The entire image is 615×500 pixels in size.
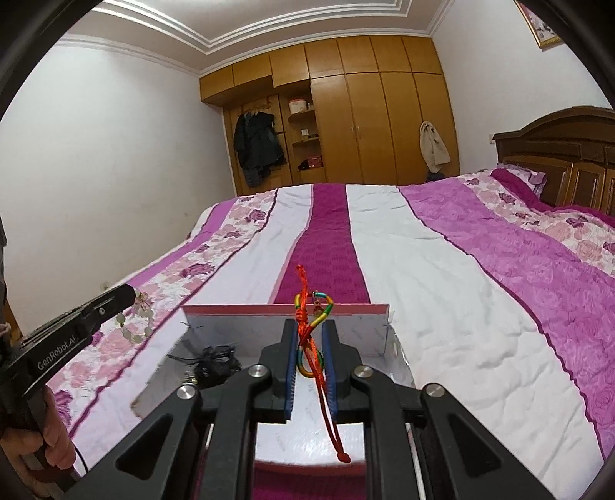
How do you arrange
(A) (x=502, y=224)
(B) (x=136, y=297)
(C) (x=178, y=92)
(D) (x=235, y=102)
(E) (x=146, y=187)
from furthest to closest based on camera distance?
(D) (x=235, y=102)
(C) (x=178, y=92)
(E) (x=146, y=187)
(A) (x=502, y=224)
(B) (x=136, y=297)

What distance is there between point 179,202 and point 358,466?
2.480 m

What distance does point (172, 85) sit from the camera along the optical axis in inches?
66.70

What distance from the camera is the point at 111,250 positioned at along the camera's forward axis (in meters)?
1.311

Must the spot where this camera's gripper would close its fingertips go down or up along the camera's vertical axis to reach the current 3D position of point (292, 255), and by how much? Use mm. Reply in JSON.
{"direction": "up", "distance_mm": 68}

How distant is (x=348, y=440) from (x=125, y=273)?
1.939 meters

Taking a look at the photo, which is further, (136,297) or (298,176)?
(298,176)

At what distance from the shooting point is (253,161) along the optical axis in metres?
2.811

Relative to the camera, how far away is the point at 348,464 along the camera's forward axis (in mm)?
118

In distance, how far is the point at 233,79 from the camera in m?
2.068

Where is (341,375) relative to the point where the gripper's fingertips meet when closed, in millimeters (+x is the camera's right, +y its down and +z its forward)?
(10, 0, -55)

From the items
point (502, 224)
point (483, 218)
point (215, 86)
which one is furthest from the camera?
point (215, 86)

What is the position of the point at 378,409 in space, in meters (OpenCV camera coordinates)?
(0.020, 0.040, 0.056)

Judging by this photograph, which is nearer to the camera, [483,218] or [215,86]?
[483,218]

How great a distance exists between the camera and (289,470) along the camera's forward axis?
0.126 metres

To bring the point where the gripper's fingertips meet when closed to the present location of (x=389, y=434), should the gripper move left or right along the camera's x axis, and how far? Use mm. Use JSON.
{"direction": "right", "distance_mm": 20}

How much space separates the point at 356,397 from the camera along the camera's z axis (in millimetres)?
67

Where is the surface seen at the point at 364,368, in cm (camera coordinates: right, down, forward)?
(2.0, 3.6, 7.6)

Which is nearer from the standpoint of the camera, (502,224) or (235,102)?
(502,224)

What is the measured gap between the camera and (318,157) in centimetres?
249.9

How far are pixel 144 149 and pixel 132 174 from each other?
0.292m

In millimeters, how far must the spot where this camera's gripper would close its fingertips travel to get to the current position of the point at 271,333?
163

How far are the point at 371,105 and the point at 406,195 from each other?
1.698 m

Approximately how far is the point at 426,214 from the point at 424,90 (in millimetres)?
2103

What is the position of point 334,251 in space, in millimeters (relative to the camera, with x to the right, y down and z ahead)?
(71, -41, 618)

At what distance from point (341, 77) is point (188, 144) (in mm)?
1828

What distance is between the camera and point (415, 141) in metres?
2.072
